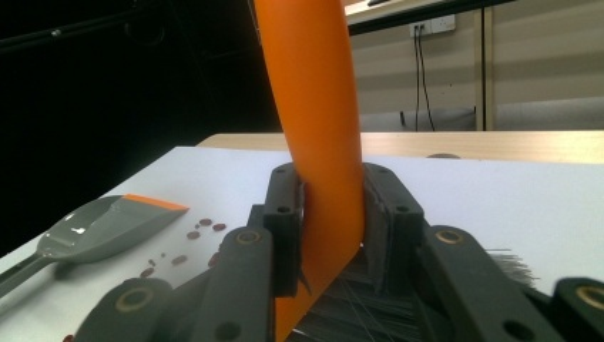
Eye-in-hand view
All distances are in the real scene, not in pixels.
The distance of pixel (175,39) from pixel (482,285) is about 153 cm.
Relative to the camera, pixel (281,224) sits at a depth of 8 cm.
In this image, the depth of pixel (440,71) is roughly 129 cm.
Measured in 3D, the distance from pixel (412,124) to pixel (281,224) is 186 cm.
The camera sees pixel (412,124) at a depth of 179 cm.
Between pixel (175,39) and pixel (97,281), the one that lies farther from the camera is pixel (175,39).
The camera depth at pixel (234,23) is 138 cm.
